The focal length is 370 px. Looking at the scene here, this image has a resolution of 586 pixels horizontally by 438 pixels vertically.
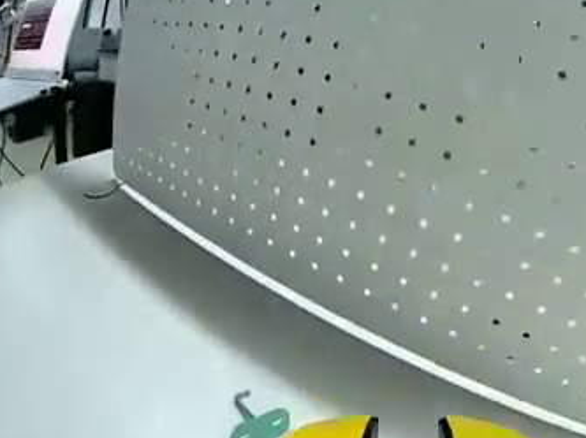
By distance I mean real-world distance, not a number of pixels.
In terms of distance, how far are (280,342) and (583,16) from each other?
32.6 cm

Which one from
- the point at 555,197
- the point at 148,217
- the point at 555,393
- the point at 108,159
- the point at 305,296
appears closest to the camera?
the point at 555,197

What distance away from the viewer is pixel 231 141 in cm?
34.0

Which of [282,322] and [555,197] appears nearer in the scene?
[555,197]

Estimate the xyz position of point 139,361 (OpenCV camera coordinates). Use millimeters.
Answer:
(-127, 105, 262)

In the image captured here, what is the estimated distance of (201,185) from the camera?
15.12 inches

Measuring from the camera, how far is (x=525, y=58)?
17.5 centimetres

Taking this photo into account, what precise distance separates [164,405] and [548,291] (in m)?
0.281

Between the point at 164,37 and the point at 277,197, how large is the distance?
23.3cm

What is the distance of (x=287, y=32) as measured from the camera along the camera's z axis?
0.271 meters

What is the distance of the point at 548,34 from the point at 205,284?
13.70 inches

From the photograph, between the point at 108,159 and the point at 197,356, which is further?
the point at 108,159

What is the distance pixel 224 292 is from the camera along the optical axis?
1.146 ft

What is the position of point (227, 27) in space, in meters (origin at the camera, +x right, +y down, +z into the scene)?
(-0.070, -0.172, 0.306)

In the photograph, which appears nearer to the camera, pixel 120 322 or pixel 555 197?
pixel 555 197

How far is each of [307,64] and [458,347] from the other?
25.2 cm

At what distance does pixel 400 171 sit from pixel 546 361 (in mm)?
183

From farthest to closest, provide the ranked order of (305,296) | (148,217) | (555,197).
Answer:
(148,217) > (305,296) > (555,197)

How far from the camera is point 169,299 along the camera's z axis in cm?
32.9

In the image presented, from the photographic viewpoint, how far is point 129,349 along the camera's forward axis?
0.886ft

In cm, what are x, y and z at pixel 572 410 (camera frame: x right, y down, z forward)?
(21.8, 16.0, 21.0)

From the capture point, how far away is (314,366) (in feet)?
0.923

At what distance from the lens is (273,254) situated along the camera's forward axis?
1.141ft
